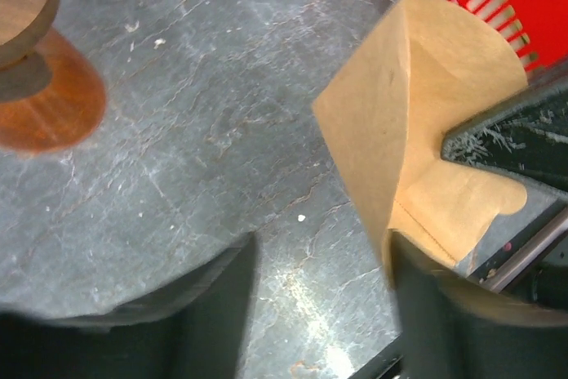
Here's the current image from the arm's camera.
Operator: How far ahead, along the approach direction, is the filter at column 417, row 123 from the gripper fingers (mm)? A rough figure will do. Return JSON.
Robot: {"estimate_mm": 42}
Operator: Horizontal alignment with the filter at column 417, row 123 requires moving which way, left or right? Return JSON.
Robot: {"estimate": "right"}
